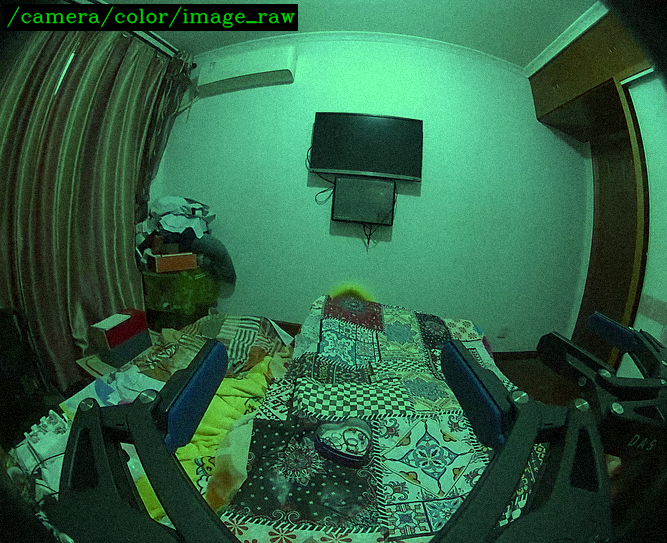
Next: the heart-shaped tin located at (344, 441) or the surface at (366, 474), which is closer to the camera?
The surface at (366, 474)
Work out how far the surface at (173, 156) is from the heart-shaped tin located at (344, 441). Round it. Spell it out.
Two hundred thirty-one centimetres
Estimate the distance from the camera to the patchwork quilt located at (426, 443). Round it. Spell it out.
Thirty-eight centimetres
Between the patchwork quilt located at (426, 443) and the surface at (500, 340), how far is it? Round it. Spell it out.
One hundred eighty centimetres
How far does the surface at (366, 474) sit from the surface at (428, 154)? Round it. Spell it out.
One hundred seventy-five centimetres
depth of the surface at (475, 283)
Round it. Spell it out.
One hundred sixty-six centimetres
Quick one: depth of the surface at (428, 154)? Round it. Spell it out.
One hundred fifty-four centimetres
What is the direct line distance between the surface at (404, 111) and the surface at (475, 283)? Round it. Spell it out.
One hundred thirty-two centimetres
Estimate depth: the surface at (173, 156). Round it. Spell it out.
One hundred seventy-two centimetres
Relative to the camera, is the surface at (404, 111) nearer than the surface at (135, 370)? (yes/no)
No
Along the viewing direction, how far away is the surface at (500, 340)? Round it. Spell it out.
One hundred seventy-two centimetres
